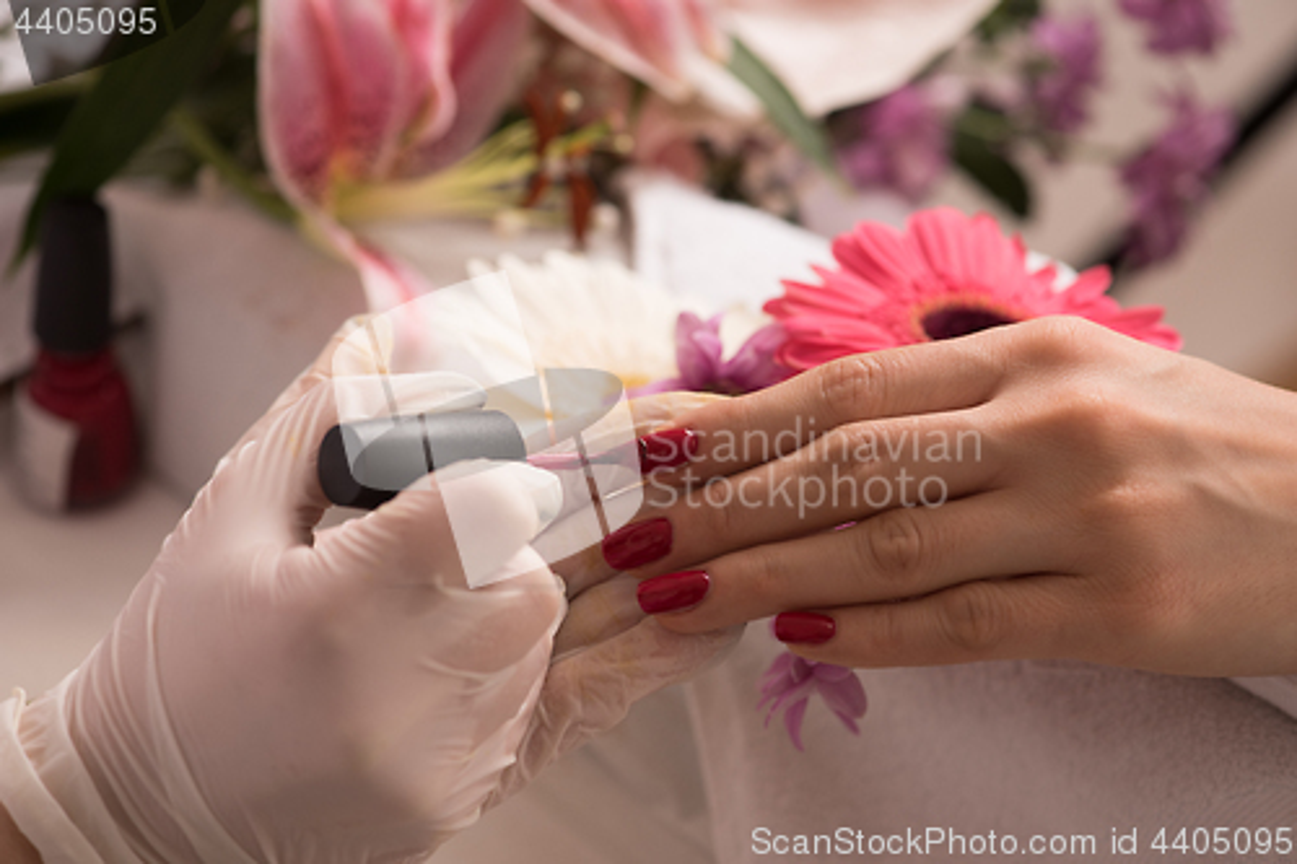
### Nearer to camera: the pink gerbera flower at column 937, row 291, or the bottle at column 73, row 372?
a) the pink gerbera flower
b) the bottle
a

### Nearer to camera: the spot at column 320, row 105, or the spot at column 1103, row 639?
a) the spot at column 1103, row 639
b) the spot at column 320, row 105
a

### Nearer to camera: the spot at column 364, row 595, or the spot at column 478, row 164?
a) the spot at column 364, row 595
b) the spot at column 478, row 164
a

### Determine the distance from the bottle at column 73, row 372 to the pink gerbera flower at column 937, row 291.
a) 22.8 cm
b) 12.0 cm
c) 3.4 cm
d) 6.4 cm
a

### Using depth, how far is the spot at column 1103, row 639 from the spot at column 478, row 164?
a) 22.5 cm
b) 42.4 cm
c) 79.9 cm
a

